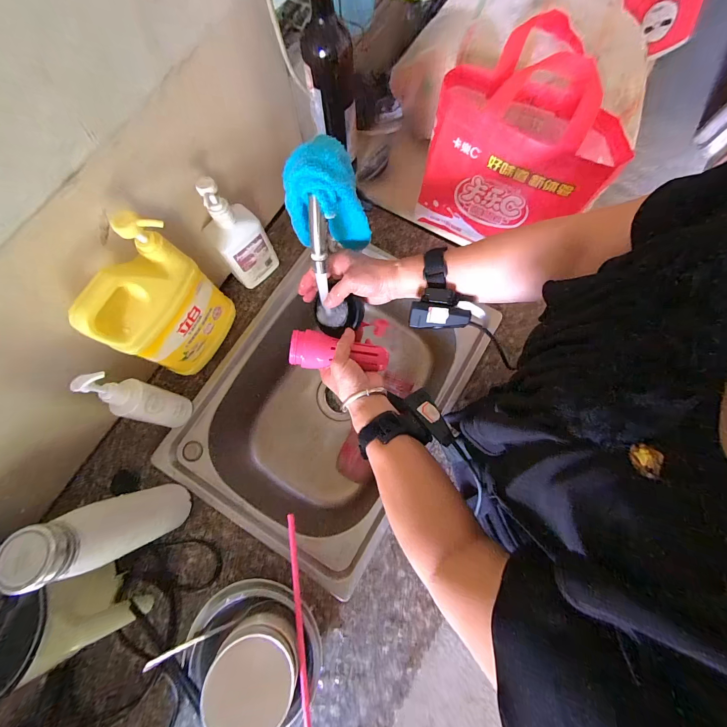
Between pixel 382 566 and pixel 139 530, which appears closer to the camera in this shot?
pixel 139 530

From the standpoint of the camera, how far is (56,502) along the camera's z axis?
1.570 feet

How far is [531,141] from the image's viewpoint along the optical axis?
15.47 inches

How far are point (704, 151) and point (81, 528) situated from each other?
2.084m

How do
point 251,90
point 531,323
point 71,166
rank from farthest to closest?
point 531,323
point 251,90
point 71,166

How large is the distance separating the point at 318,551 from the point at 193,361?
1.157 ft

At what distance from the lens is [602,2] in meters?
0.487

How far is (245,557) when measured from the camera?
1.589ft

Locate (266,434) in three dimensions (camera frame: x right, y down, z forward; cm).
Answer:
(-21.4, 15.6, 69.7)

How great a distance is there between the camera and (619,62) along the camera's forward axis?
1.509 feet

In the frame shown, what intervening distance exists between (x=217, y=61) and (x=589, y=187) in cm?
48.8

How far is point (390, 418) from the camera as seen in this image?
0.358 m

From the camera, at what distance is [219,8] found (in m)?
0.358

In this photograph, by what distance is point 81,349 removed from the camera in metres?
0.404

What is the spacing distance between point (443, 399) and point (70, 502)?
1.958 feet

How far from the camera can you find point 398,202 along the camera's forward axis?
24.07 inches

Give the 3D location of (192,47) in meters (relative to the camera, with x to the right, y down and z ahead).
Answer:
(-0.192, -0.354, 0.356)

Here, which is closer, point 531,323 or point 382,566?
point 382,566

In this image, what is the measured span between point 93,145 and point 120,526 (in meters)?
0.402

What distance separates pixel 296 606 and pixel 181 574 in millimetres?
186

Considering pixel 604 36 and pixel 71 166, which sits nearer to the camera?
pixel 71 166

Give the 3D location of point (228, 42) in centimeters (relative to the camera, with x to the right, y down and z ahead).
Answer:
(-16.4, -38.8, 38.4)

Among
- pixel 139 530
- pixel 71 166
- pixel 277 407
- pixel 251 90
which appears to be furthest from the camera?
pixel 277 407
